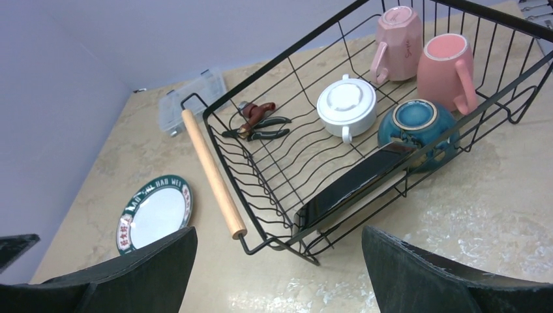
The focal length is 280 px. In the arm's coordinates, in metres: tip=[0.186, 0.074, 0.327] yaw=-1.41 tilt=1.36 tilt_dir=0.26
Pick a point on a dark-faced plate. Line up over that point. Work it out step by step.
Dark-faced plate: at (355, 186)
Going straight down, the gripper lands at: (370, 306)
Offset right in the picture ~ 0.028 m (measured parallel to the ground, though from here the point appears left of the landing spot)
Offset up in the picture ~ 0.093 m
Picture right, in the arm's axes = (cos(yaw), sin(yaw)) = (cos(-1.41), sin(-1.41)) = (0.160, -0.987)
Picture up, in the arm's axes = (-sin(yaw), cos(yaw)) = (0.987, 0.160)
Move = offset right * picture right + offset up * picture up = 0.028 * (0.160, -0.987) + 0.093 * (0.987, 0.160) = (0.096, -0.013) m
New position = tip + move = (0.186, 0.074) + (0.096, -0.013) = (0.282, 0.061) m
Distance to move = sqrt(0.096**2 + (-0.013)**2) = 0.097 m
Lined up before the move (within 0.02 m)? 0.097 >= 0.02, so no
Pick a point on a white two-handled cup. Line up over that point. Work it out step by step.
White two-handled cup: at (345, 104)
Going straight down, the gripper lands at: (370, 306)
Offset right in the picture ~ 0.026 m (measured parallel to the ground, though from here the point appears left of the landing spot)
Offset up in the picture ~ 0.308 m
Picture right, in the arm's axes = (cos(yaw), sin(yaw)) = (cos(-1.41), sin(-1.41)) = (0.160, -0.987)
Picture up, in the arm's axes = (-sin(yaw), cos(yaw)) = (0.987, 0.160)
Move = offset right * picture right + offset up * picture up = 0.026 * (0.160, -0.987) + 0.308 * (0.987, 0.160) = (0.308, 0.024) m
New position = tip + move = (0.186, 0.074) + (0.308, 0.024) = (0.494, 0.098) m
Distance to move = sqrt(0.308**2 + 0.024**2) = 0.309 m
Lined up before the move (within 0.02 m)? 0.309 >= 0.02, so no
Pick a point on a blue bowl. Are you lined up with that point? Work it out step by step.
Blue bowl: at (417, 127)
Going straight down, the gripper lands at: (370, 306)
Offset right in the picture ~ 0.118 m
Offset up in the picture ~ 0.212 m
Picture right, in the arm's axes = (cos(yaw), sin(yaw)) = (cos(-1.41), sin(-1.41)) = (0.160, -0.987)
Picture up, in the arm's axes = (-sin(yaw), cos(yaw)) = (0.987, 0.160)
Move = offset right * picture right + offset up * picture up = 0.118 * (0.160, -0.987) + 0.212 * (0.987, 0.160) = (0.228, -0.083) m
New position = tip + move = (0.186, 0.074) + (0.228, -0.083) = (0.414, -0.009) m
Distance to move = sqrt(0.228**2 + (-0.083)**2) = 0.243 m
Lined up (within 0.02 m)? 0.243 >= 0.02, so no
